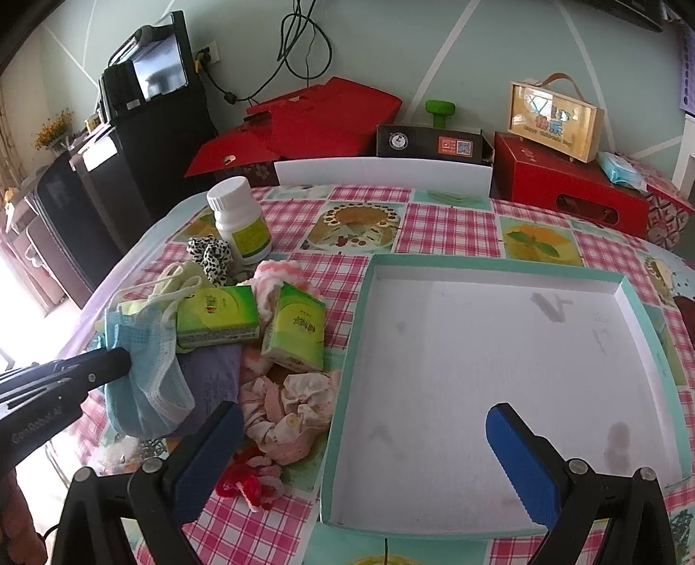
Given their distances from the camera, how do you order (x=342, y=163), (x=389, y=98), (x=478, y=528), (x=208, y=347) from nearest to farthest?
(x=478, y=528) → (x=208, y=347) → (x=342, y=163) → (x=389, y=98)

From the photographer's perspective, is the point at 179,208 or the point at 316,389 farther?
the point at 179,208

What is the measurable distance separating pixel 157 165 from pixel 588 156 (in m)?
0.990

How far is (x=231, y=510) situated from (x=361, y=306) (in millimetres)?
191

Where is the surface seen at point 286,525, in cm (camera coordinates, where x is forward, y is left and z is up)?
(13.7, 4.3, -15.5)

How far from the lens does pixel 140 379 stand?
0.137 m

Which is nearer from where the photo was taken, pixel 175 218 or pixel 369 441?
pixel 369 441

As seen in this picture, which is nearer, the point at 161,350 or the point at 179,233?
the point at 161,350

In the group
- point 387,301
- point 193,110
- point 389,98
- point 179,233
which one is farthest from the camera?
point 193,110

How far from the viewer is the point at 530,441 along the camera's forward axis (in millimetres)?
67

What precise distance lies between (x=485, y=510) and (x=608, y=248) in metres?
0.380

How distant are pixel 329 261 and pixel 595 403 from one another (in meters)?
0.301

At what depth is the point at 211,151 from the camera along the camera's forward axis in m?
0.642

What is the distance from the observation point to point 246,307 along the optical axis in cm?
20.6

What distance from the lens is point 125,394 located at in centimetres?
12.9

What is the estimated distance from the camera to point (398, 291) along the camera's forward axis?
270mm

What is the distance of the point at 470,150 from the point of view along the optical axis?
0.419m

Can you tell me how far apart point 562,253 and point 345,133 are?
387mm

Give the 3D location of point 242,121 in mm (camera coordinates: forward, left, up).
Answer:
(782, 333, 520)

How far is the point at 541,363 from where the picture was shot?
19.2 centimetres

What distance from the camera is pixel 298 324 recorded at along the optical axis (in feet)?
0.699

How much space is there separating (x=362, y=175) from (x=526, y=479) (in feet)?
1.632

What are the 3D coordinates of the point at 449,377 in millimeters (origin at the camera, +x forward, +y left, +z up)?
(200, -76, -70)
